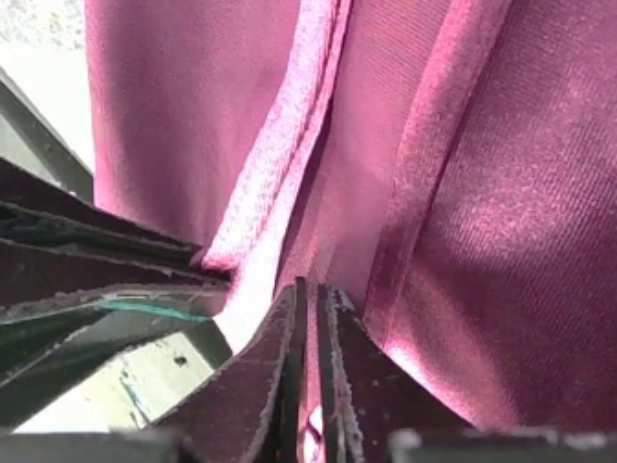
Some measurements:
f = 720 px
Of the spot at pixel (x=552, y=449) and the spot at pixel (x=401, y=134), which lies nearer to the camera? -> the spot at pixel (x=552, y=449)
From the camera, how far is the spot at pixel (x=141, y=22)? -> 15.9 cm
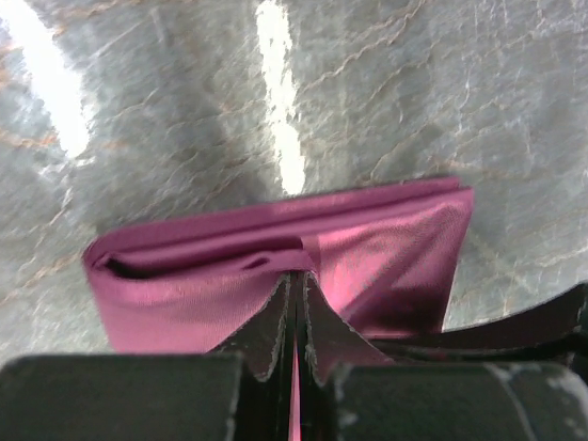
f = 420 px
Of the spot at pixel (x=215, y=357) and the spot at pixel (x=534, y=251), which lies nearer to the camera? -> the spot at pixel (x=215, y=357)
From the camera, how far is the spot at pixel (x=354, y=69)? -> 14.1 cm
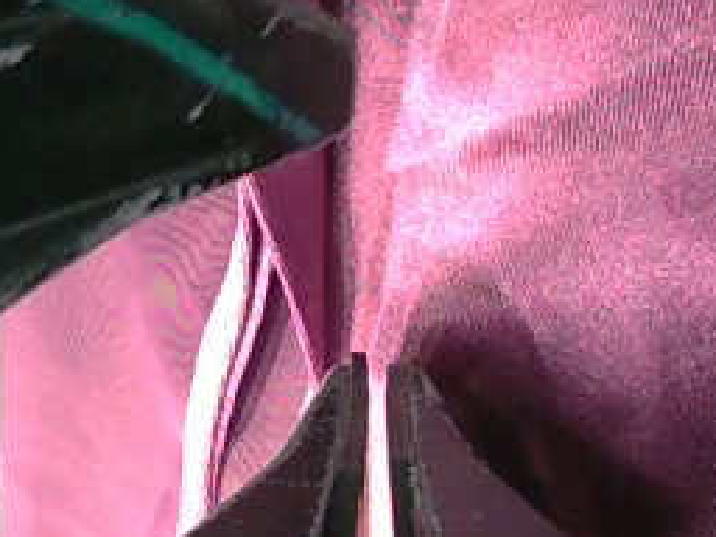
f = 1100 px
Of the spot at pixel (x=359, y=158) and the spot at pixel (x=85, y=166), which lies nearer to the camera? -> the spot at pixel (x=85, y=166)
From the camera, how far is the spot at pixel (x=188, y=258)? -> 18.5 cm
